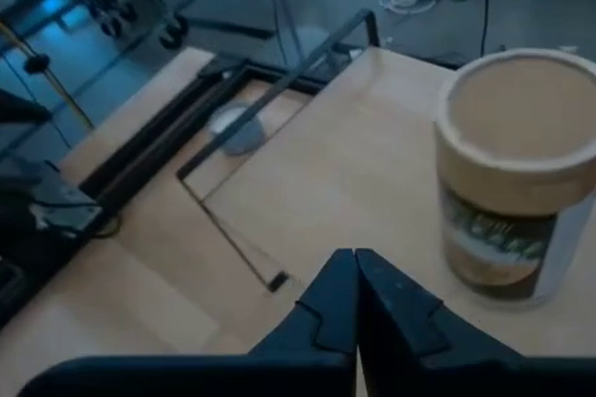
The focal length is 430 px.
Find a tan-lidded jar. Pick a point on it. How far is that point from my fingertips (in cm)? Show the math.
Where the fingertips would meet: at (354, 265), depth ≈ 10.9 cm
Tan-lidded jar: at (534, 108), depth ≈ 15.4 cm
Forward = object depth - fingertip depth = 15.4 - 10.9 = 4.5 cm
Right of the fingertips ≈ 6.9 cm
Down from the fingertips ≈ -4.9 cm
Total distance = √(forward² + right² + down²) = √(4.5² + 6.9² + (-4.9)²) = 9.6 cm
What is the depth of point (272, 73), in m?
0.61
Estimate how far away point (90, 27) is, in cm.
313.0
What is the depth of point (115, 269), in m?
0.49
